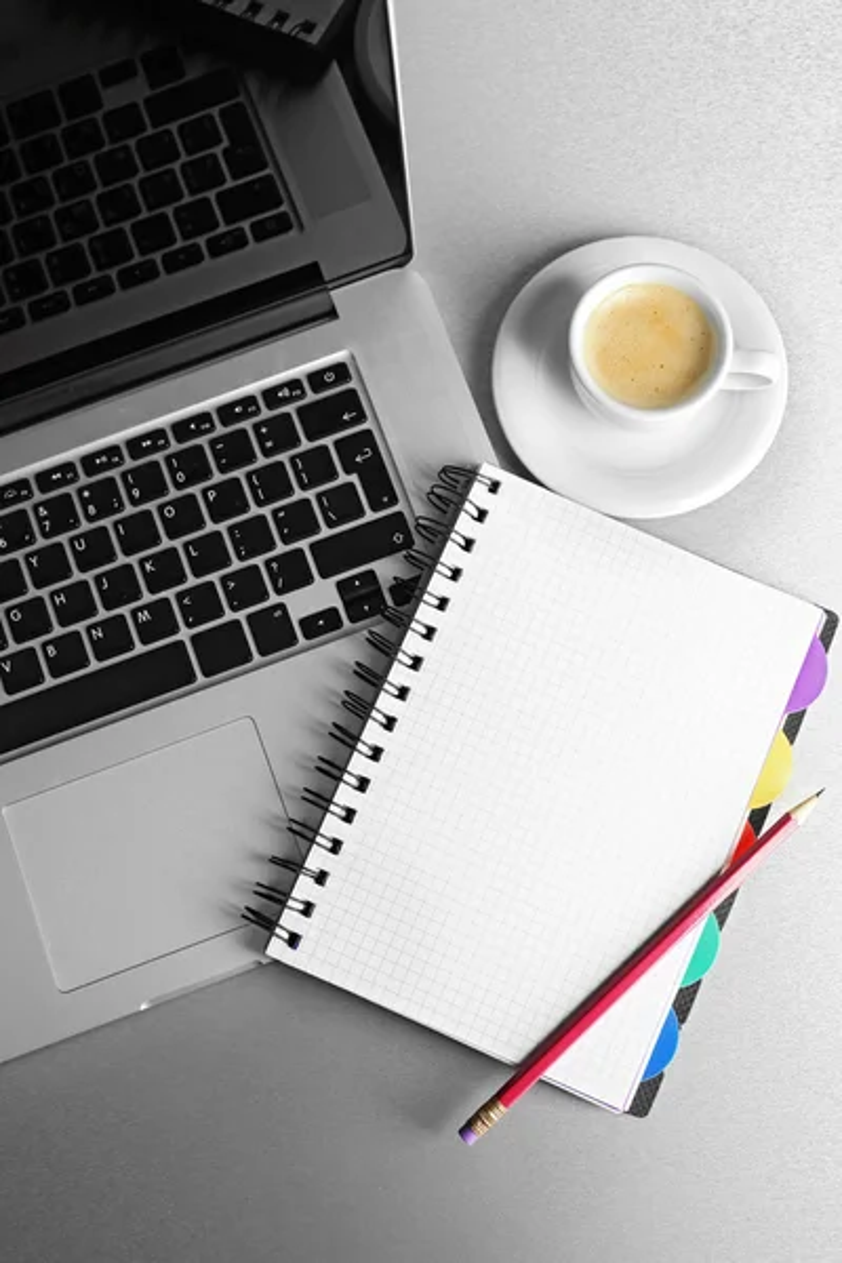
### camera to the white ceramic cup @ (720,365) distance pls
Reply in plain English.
Somewhere near 75.8 cm.

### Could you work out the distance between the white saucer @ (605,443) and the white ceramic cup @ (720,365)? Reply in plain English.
That's roughly 5.8 cm.

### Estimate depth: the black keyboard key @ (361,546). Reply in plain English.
Depth: 79.0 cm.

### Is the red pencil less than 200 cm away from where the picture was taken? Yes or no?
yes

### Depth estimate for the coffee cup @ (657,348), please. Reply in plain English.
Estimated at 77.3 cm.

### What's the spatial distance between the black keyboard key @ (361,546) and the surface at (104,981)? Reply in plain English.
About 19.9 cm.

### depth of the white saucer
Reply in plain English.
About 78.8 cm.

